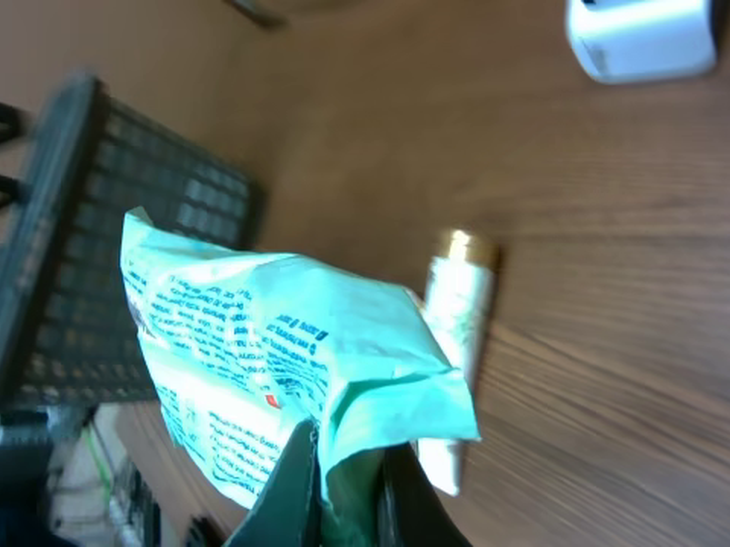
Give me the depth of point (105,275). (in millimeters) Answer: About 570 mm from the camera.
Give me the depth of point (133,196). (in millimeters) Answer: About 573 mm from the camera.
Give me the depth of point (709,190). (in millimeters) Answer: About 335 mm from the camera.
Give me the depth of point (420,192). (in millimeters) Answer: About 520 mm from the camera.
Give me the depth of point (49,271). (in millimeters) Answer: About 525 mm from the camera.
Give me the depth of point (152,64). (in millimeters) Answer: About 930 mm from the camera.
